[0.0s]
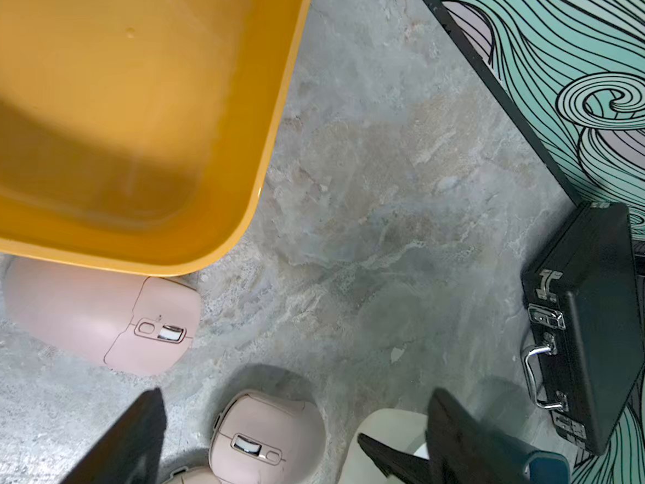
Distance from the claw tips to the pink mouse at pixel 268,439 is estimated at 0.205 metres.
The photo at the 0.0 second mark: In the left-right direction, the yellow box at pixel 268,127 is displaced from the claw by 0.015 metres to the left.
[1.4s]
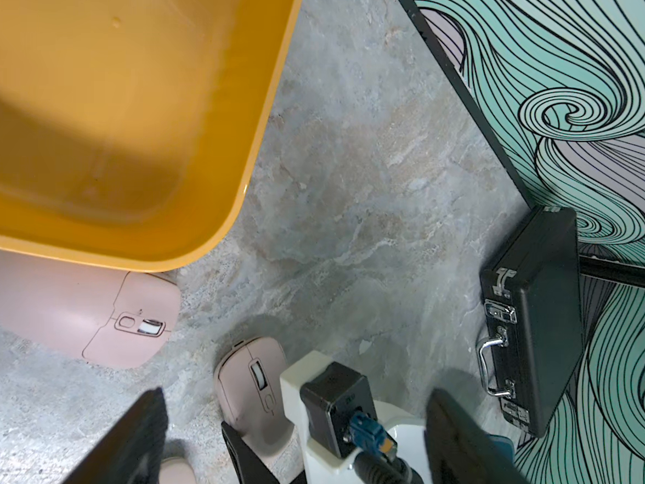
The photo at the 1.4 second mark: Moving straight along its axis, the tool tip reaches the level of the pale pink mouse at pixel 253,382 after 0.133 metres.
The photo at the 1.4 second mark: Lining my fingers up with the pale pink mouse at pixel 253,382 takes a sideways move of 0.032 metres to the left.
